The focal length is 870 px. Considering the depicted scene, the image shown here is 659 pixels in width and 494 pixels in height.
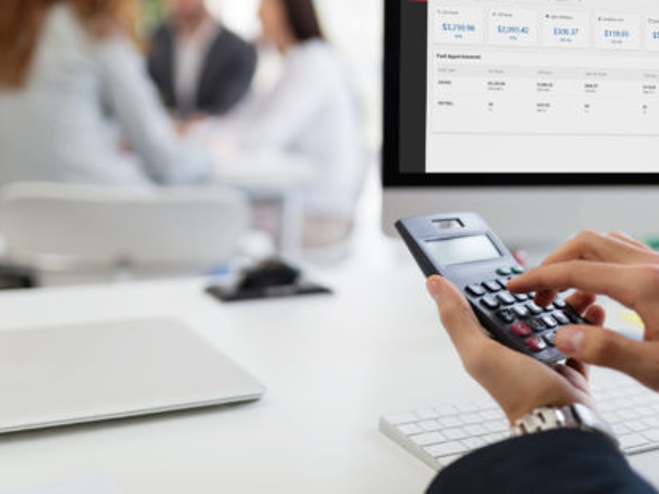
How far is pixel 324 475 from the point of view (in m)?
0.63

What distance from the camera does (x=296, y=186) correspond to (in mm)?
2676

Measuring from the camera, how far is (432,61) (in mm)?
864

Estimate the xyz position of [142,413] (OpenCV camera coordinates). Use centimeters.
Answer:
(-15, 14, 71)

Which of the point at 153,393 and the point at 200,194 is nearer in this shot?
the point at 153,393

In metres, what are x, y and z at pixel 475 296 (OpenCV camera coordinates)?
(0.11, 0.04, 0.68)

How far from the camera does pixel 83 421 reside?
0.69m

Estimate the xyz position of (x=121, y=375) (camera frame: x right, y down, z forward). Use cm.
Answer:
(-18, 11, 77)

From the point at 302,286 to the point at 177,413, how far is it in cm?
45

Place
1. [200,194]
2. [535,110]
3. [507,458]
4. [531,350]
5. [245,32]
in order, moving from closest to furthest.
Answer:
[507,458], [531,350], [535,110], [200,194], [245,32]

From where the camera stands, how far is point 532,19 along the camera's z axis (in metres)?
0.89

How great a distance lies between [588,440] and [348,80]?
105 inches

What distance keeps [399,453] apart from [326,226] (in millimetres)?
2340

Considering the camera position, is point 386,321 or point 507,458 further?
point 386,321

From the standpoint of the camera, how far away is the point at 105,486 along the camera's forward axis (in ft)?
1.94

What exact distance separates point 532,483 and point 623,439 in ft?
0.73

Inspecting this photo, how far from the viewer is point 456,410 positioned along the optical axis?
0.72m

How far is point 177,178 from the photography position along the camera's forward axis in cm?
231

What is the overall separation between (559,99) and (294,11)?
2.27 meters

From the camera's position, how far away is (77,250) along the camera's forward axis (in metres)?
1.77

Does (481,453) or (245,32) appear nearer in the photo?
(481,453)

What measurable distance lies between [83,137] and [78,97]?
105 millimetres

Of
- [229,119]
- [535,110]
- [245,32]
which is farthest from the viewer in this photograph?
[245,32]
